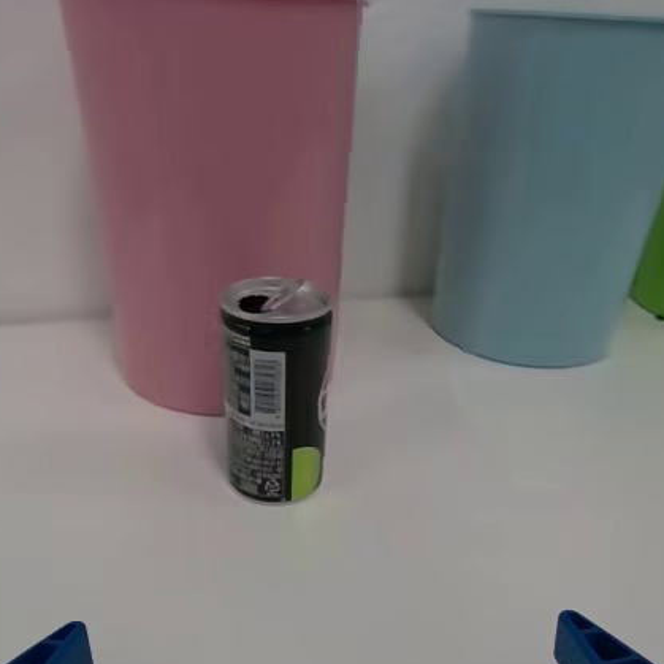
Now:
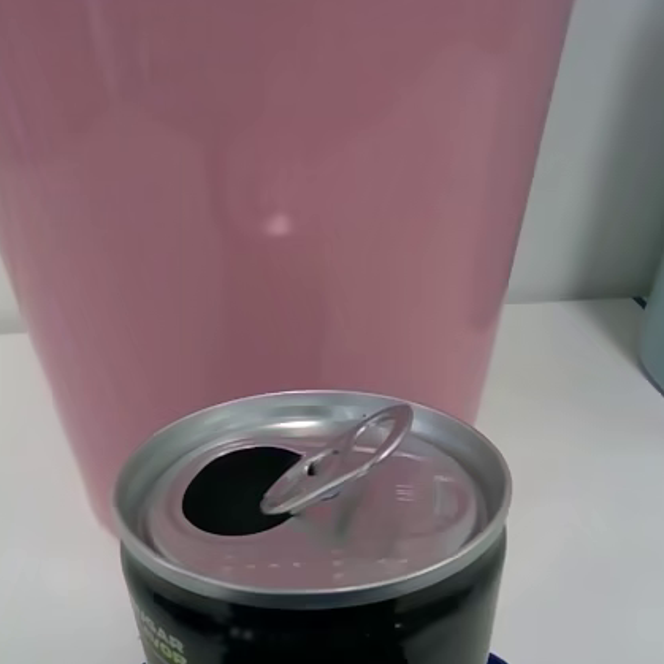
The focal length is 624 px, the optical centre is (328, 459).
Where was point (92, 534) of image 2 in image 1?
[136, 404]
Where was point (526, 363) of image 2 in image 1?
[367, 327]
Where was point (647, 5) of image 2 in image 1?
[410, 137]
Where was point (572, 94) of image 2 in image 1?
[379, 179]
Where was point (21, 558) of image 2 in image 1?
[100, 414]
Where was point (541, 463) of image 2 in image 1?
[373, 368]
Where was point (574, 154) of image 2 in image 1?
[384, 212]
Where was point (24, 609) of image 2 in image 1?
[110, 431]
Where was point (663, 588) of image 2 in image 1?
[428, 408]
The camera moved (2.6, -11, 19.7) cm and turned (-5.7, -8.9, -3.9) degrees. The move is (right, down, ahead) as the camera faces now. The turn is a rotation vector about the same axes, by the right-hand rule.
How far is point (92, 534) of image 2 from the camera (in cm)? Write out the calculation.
Same point in image 1: (136, 404)
Lens distortion: small
With the camera's turn undone = (136, 404) rotated by (5.7, 8.9, 3.9) degrees = (242, 334)
Disparity in y = 334 − 534 = -200 px
Pixels from centre = 334 − 459 = -125 px
Depth = (focal length × move down − pixels from centre × move ahead) ÷ disparity = (624 × (-11) − (-125) × 19.7) ÷ (-200) = (-6864 − (-2462.5)) ÷ (-200) = -4401.5 ÷ (-200) = 22.0 cm
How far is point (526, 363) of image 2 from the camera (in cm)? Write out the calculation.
Same point in image 1: (367, 327)
Lens distortion: small
With the camera's turn undone = (367, 327) rotated by (5.7, 8.9, 3.9) degrees = (480, 263)
Disparity in y = 263 − 363 = -100 px
Pixels from centre = 263 − 459 = -196 px
Depth = (focal length × move down − pixels from centre × move ahead) ÷ disparity = (624 × (-11) − (-196) × 19.7) ÷ (-100) = (-6864 − (-3861.2)) ÷ (-100) = -3002.8 ÷ (-100) = 30.0 cm
